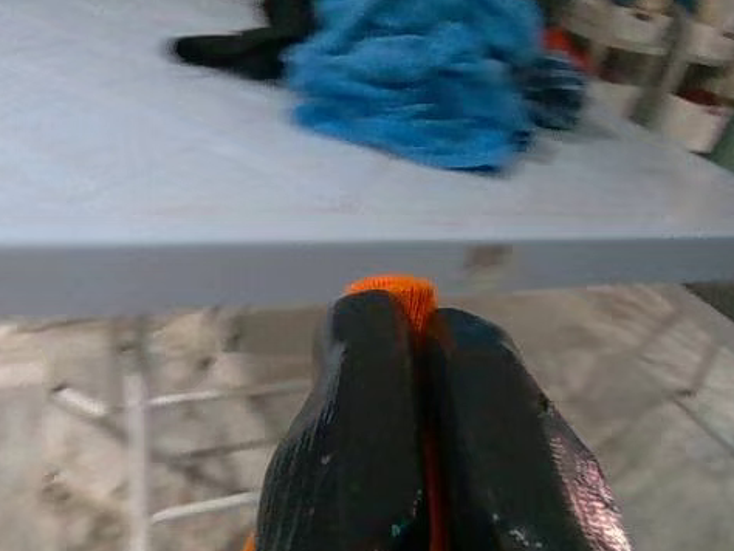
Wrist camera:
**Question:** Depth comparison between point x=401, y=5 and point x=460, y=314: which is farther? Tell me briefly.
**Answer:** Point x=401, y=5 lies farther out.

**Question:** distance camera point x=375, y=336
Tell me briefly.
**Answer:** That's 3.2 inches.

**Question:** Determine the distance from point x=319, y=180 to point x=401, y=5. Tell me briefly.
**Answer:** ~7.9 inches

**Question:** Based on this photo, what's the distance between point x=70, y=412 and point x=375, y=336? Tell me briefly.
**Answer:** roughly 47.0 inches

**Question:** Compute the depth of point x=473, y=39 in camera coordinates. Tell me briefly.
**Answer:** 19.2 inches, roughly.

**Question:** does the camera sit more than 100 inches from point x=70, y=412
Answer yes or no.
**Answer:** no

**Question:** Depth to point x=47, y=531, please. Tell me briefly.
**Answer:** Somewhere near 36.5 inches.

**Question:** how far away is point x=319, y=180 from the camera in this shot
Tell me briefly.
**Answer:** Somewhere near 16.5 inches.

